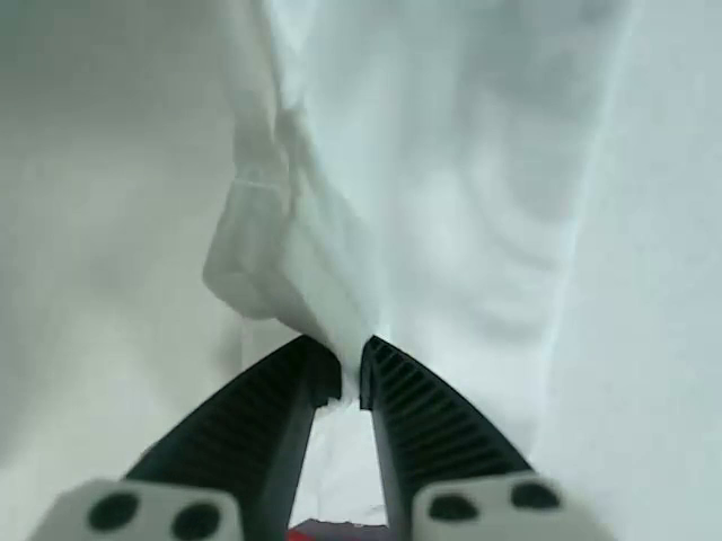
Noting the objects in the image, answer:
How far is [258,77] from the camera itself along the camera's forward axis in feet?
0.50

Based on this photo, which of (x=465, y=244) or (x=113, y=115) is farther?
(x=465, y=244)

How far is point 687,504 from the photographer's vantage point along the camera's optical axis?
0.25 metres

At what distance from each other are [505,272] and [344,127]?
3.12 inches

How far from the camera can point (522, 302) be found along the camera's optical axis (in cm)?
19.4

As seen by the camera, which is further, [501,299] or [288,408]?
[501,299]

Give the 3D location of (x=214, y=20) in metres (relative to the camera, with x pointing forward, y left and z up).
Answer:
(0.146, 0.045, 0.072)

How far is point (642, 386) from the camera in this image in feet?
0.71

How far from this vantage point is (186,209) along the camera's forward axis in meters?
0.17

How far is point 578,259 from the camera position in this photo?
0.625 ft

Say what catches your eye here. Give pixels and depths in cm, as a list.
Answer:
- white shirt (451,169): 17.2 cm

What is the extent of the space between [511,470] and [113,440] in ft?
0.54

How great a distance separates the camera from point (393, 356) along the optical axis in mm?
119

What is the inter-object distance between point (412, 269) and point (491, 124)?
0.06 m

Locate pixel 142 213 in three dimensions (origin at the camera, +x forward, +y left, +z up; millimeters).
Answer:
(163, 73, 18)

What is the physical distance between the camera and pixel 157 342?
0.18 metres

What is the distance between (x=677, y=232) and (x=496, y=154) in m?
0.08

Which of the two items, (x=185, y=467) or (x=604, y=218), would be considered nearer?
(x=185, y=467)
